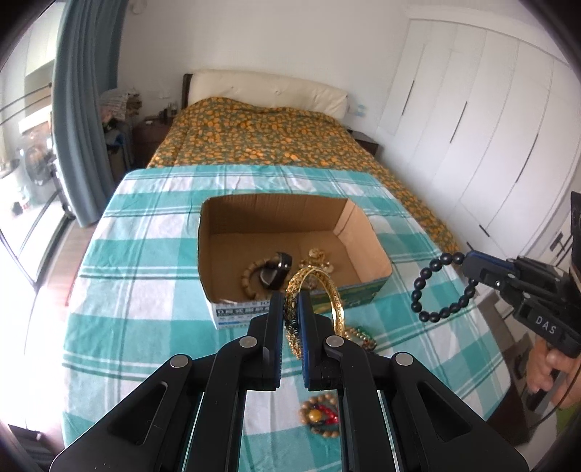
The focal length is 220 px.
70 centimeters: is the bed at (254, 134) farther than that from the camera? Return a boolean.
true
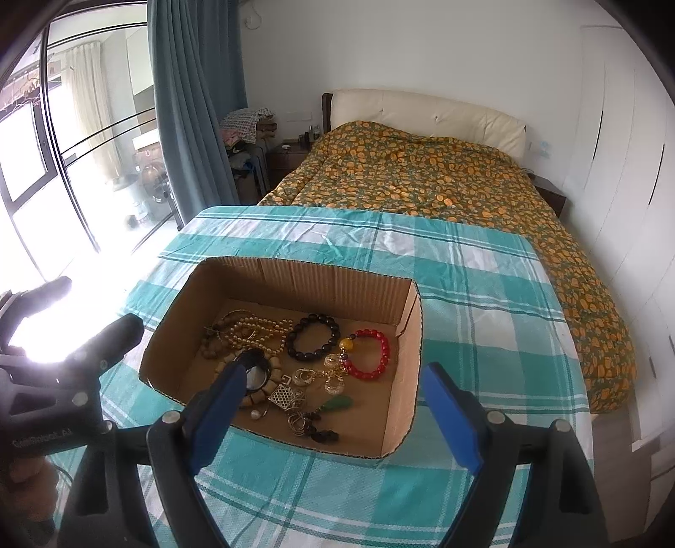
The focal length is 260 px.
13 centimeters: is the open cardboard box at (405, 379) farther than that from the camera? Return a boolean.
true
